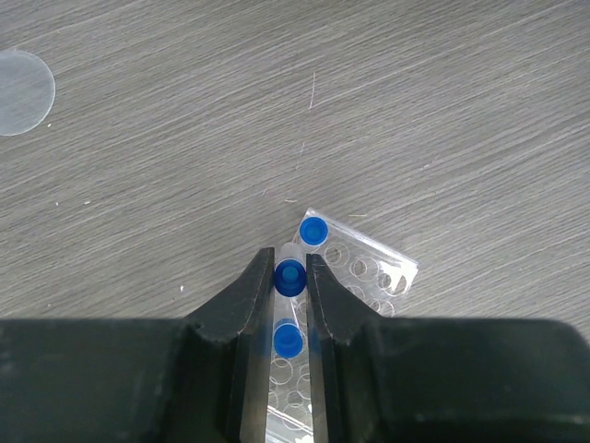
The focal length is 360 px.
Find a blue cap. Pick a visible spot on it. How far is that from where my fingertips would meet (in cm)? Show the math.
Where the fingertips would meet: pixel (289, 264), depth ≈ 14.9 cm
Blue cap: pixel (314, 228), depth ≈ 16.1 cm
Ahead = object depth − fingertip depth = 16.1 − 14.9 = 1.2 cm
Right of the fingertips ≈ 1.1 cm
Down from the fingertips ≈ -1.5 cm
Total distance = √(ahead² + right² + down²) = √(1.2² + 1.1² + (-1.5)²) = 2.2 cm
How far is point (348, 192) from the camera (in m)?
0.25
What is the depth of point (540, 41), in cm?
26.1
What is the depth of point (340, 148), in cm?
25.5
